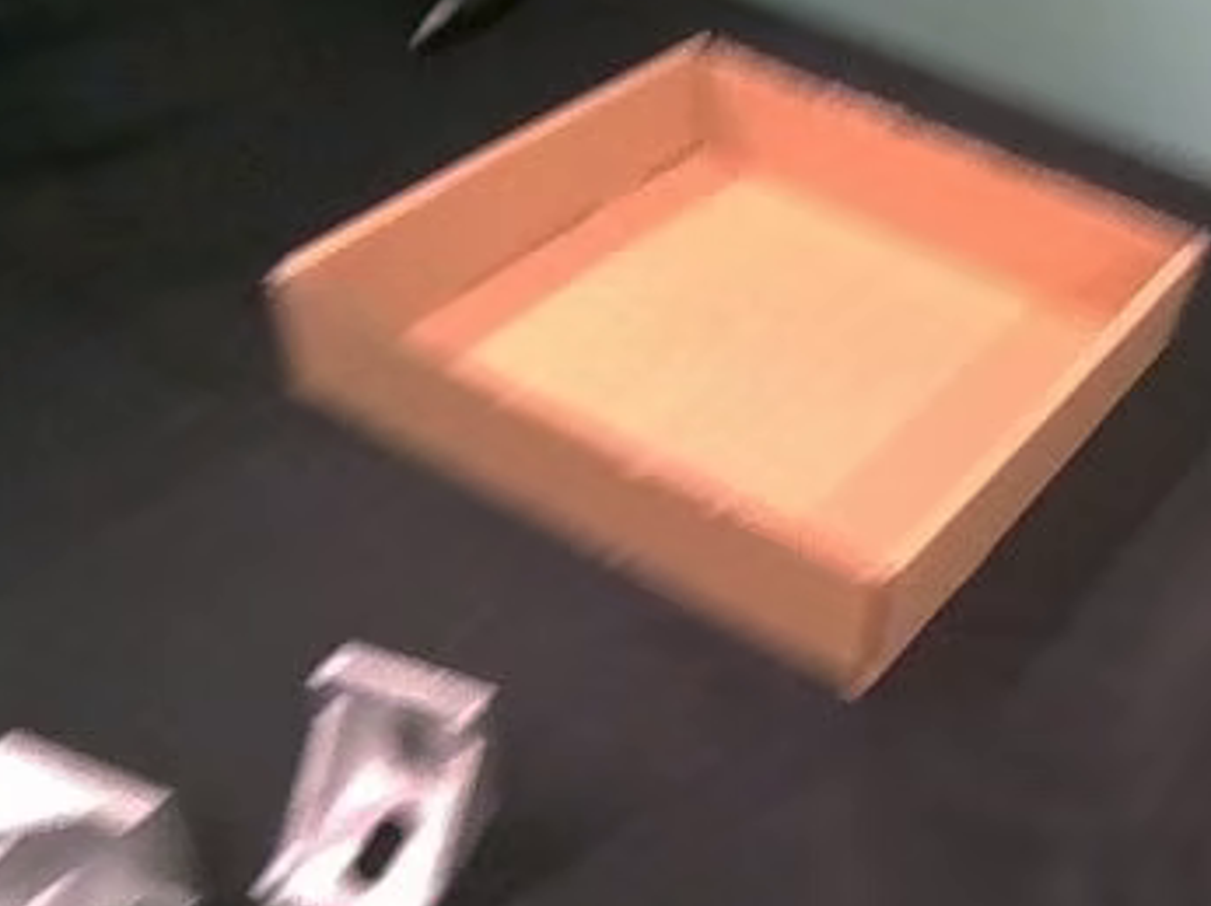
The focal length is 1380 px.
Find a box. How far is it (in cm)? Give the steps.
Location: (761, 330)
Opposite edges: (466, 160), (1047, 477)
Apparent span = sqrt((1047 - 466)^2 + (477 - 160)^2) = 662 px
Real span: about 20.6 cm
Depth = focal length * real span / apparent span = 1380 * 20.6 / 662 = 42.9 cm
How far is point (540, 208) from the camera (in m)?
0.463
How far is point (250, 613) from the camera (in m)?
0.346
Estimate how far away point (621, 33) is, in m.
0.591
